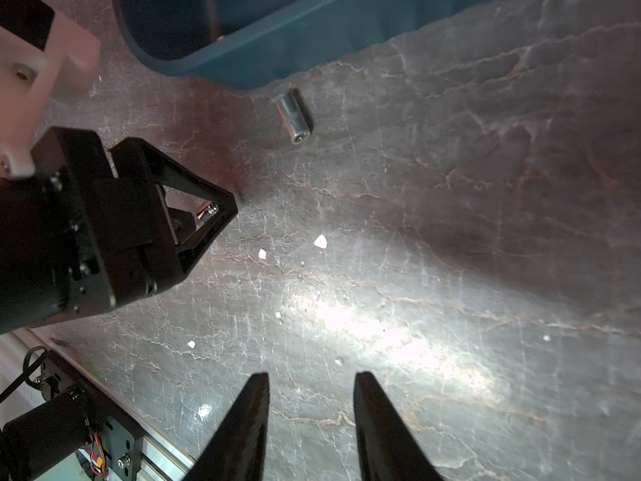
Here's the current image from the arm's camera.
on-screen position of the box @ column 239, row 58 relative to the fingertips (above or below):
Above.
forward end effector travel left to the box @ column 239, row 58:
0.086 meters.
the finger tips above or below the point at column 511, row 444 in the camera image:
Above.
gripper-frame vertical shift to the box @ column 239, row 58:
Up 0.100 meters.
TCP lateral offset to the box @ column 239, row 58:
Left 0.033 meters.
